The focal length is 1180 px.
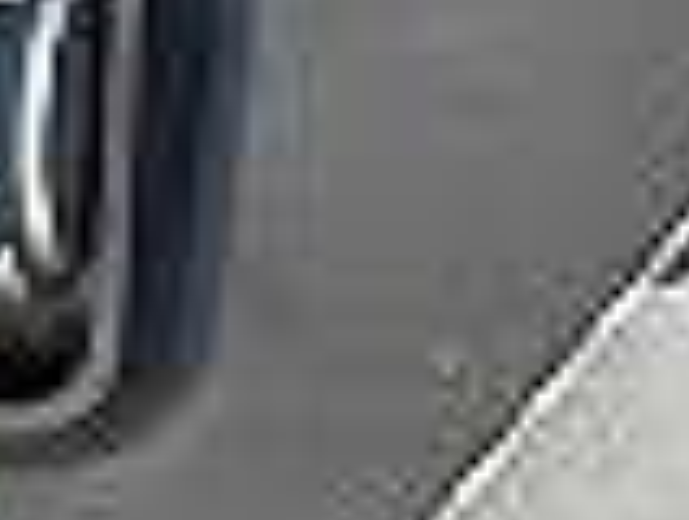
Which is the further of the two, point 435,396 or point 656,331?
point 656,331

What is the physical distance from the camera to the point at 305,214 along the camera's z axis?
15.42 inches

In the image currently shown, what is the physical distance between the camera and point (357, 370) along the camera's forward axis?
393 millimetres

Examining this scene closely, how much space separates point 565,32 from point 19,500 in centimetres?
24.2

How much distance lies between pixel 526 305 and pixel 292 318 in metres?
0.072

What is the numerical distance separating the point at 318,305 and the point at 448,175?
5.8 centimetres

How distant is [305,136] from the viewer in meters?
0.391

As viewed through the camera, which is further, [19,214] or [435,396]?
[435,396]

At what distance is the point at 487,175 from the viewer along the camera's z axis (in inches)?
15.32

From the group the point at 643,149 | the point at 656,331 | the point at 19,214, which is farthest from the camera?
the point at 656,331

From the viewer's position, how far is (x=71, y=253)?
356 mm

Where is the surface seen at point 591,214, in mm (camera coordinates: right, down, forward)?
(73, -15, 388)

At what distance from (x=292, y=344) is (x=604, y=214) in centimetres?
10.4

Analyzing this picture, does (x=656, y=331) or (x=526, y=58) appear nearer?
(x=526, y=58)

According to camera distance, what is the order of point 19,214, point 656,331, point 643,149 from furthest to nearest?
point 656,331 → point 643,149 → point 19,214

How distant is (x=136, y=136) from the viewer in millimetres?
369

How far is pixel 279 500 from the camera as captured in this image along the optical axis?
0.399 metres

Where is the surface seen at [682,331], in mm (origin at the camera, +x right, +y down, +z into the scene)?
(175, 36, 699)

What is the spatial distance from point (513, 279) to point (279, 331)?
7.4cm

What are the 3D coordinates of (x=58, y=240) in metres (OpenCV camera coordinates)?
(-0.085, -0.005, 0.349)

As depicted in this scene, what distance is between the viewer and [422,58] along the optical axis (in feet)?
1.277

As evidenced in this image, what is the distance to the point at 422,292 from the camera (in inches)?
15.40

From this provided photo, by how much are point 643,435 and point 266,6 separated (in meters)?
0.408
